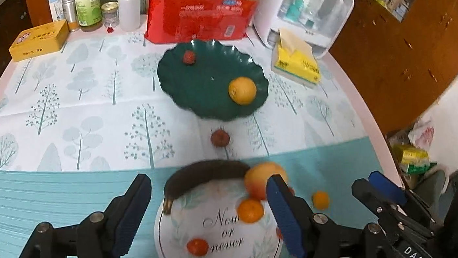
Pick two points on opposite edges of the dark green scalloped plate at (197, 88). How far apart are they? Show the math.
Physical size ≈ 24.0 cm
Edges: (157, 71), (268, 87)
Size in pixels = sqrt((268 - 157)^2 + (87 - 71)^2) = 112 px
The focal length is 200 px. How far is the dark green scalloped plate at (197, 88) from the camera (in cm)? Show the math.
Distance from the camera = focal length * physical size / size in pixels = 200 * 24.0 / 112 = 42.9 cm
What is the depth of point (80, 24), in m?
0.44
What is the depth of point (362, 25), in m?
1.36
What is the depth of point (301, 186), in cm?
33.5
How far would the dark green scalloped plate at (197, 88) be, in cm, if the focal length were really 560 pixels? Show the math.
Distance from the camera = focal length * physical size / size in pixels = 560 * 24.0 / 112 = 120.0 cm
